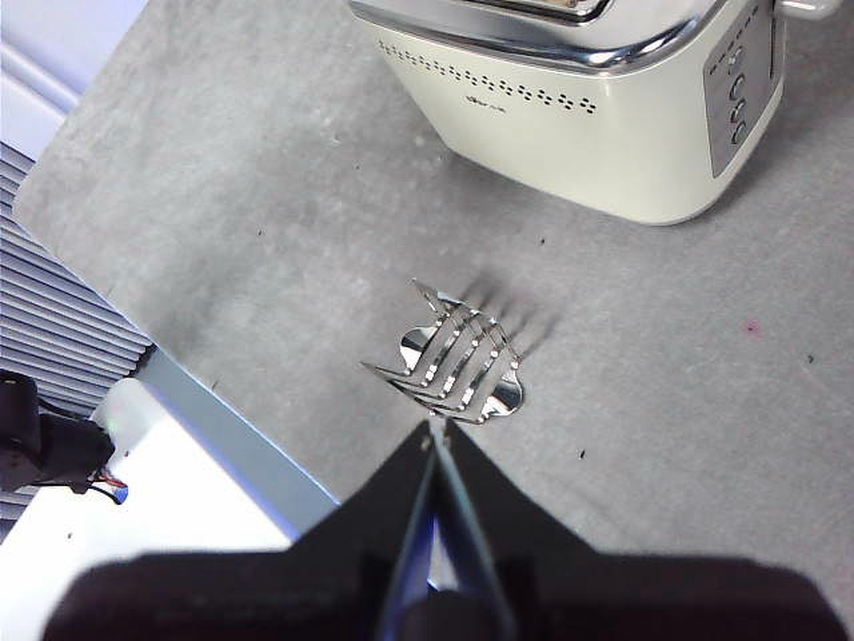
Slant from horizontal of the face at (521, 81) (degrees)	89
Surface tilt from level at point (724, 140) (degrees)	90
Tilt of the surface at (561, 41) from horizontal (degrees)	13
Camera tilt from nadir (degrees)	33
